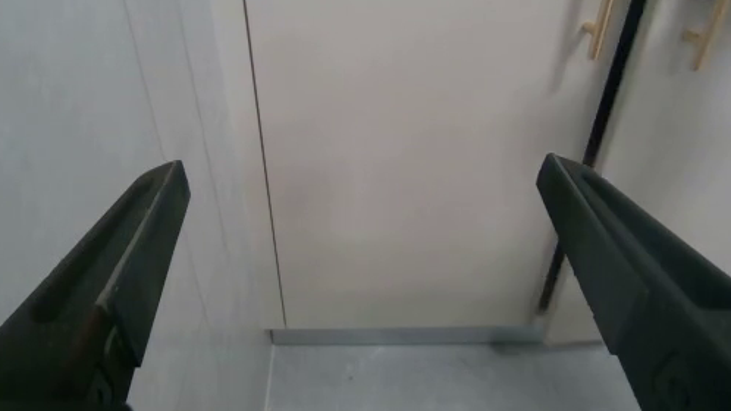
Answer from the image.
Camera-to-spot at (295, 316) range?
It's 756 mm away.

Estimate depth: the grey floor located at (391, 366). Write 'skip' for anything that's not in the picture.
851 mm or so.

